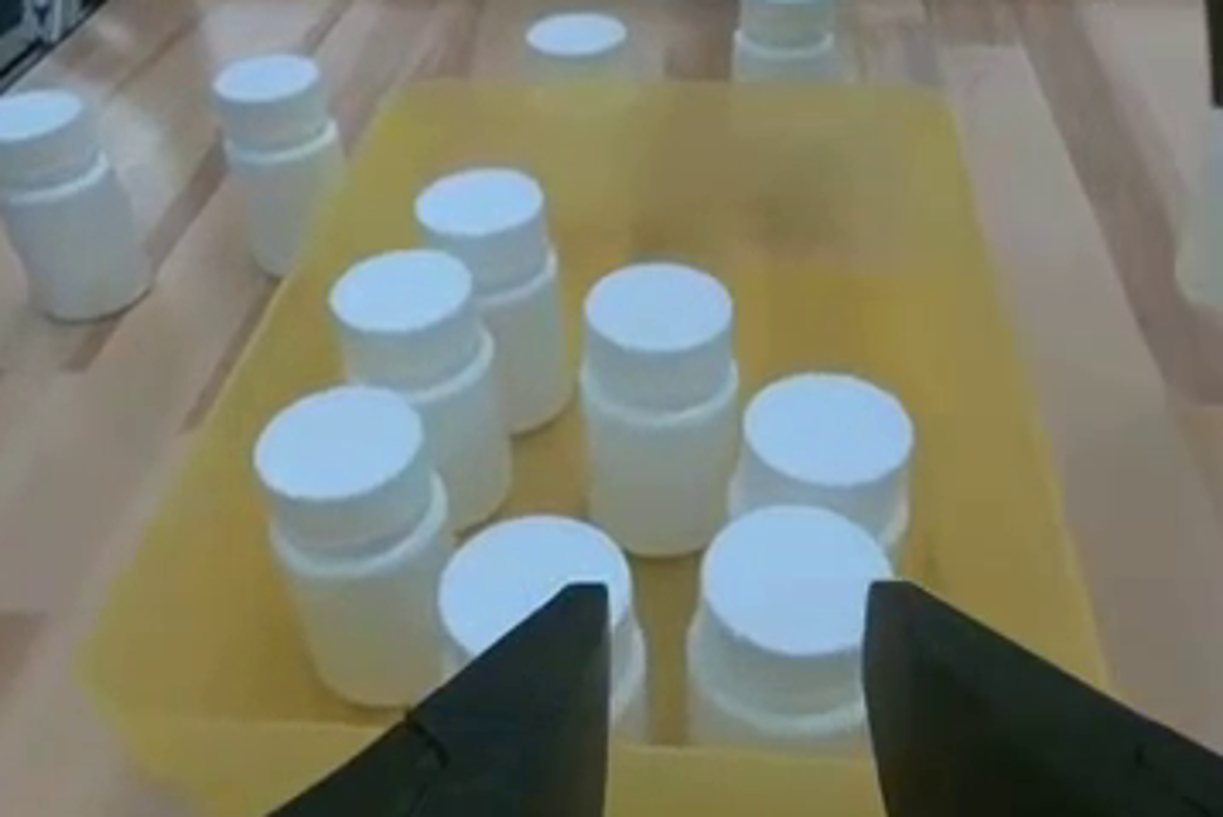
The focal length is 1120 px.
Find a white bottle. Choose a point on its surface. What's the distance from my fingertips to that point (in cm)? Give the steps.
Where the fingertips would meet: pixel (741, 624), depth ≈ 10.9 cm
White bottle: pixel (32, 135), depth ≈ 35.1 cm
Ahead = object depth − fingertip depth = 35.1 − 10.9 = 24.2 cm
Right of the fingertips ≈ -20.1 cm
Down from the fingertips ≈ -11.3 cm
Distance = √(ahead² + right² + down²) = √(24.2² + (-20.1)² + (-11.3)²) = 33.4 cm
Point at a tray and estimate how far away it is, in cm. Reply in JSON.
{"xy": [790, 186], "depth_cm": 38.8}
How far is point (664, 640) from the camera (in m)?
0.280
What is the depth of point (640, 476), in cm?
27.4
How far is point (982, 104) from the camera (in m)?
0.497
